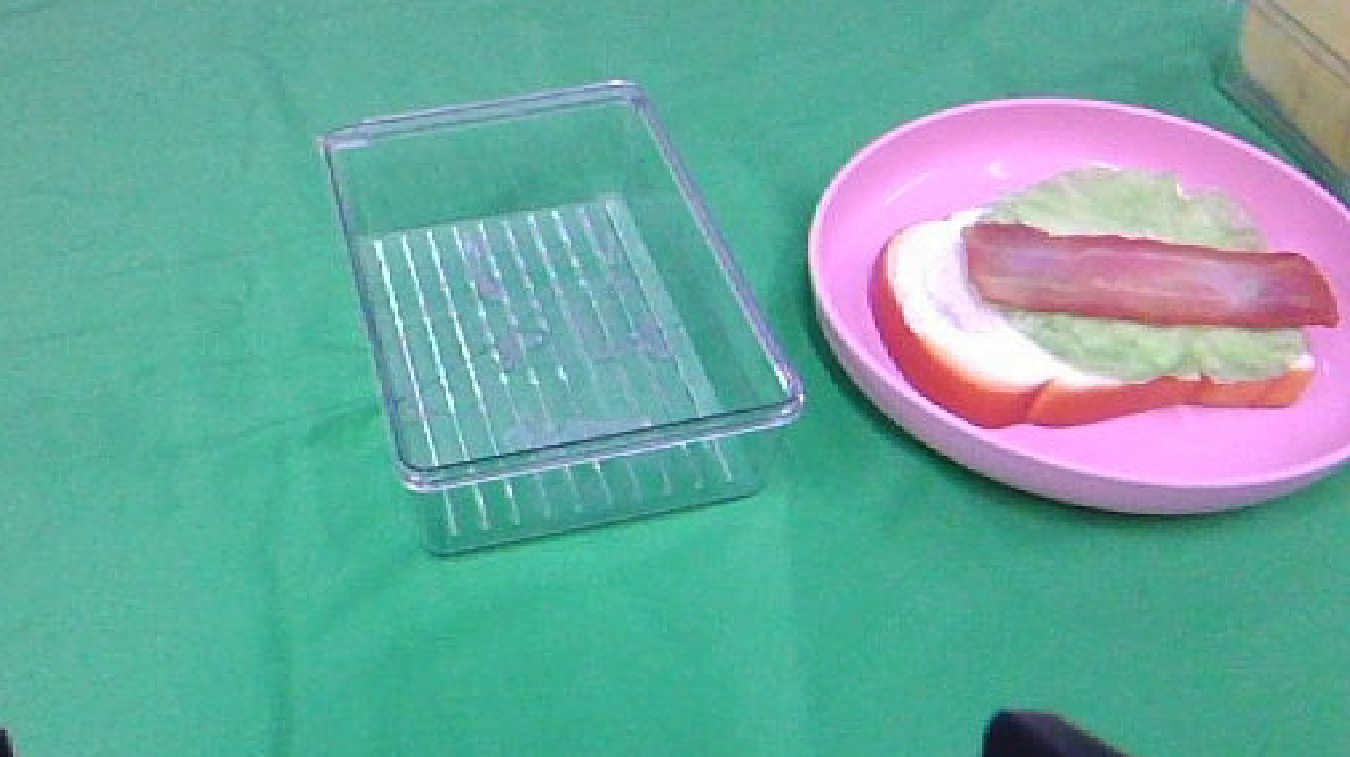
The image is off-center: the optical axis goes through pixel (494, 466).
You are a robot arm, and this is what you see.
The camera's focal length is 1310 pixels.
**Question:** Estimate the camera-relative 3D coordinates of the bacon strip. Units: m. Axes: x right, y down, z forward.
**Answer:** (0.229, -0.069, 0.483)

